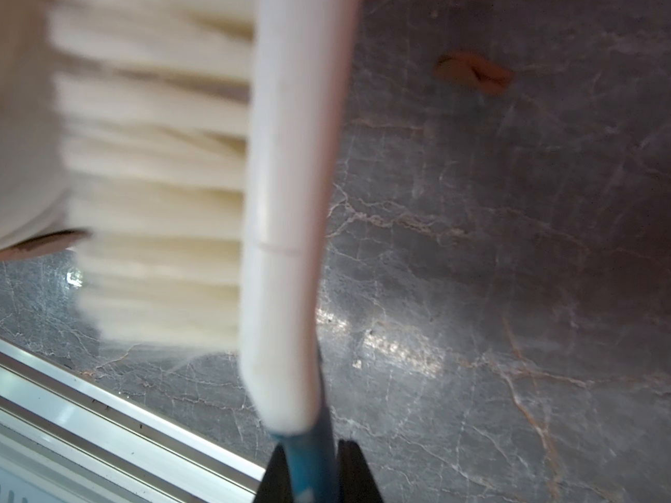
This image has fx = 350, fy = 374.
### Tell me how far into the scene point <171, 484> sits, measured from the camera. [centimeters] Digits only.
20.2

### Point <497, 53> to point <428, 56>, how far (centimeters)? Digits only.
2.7

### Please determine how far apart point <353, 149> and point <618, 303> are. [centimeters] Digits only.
12.9

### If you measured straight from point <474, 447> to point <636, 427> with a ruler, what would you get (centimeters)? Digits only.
6.9

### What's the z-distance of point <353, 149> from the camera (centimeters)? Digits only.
15.9

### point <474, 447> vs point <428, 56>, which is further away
point <474, 447>

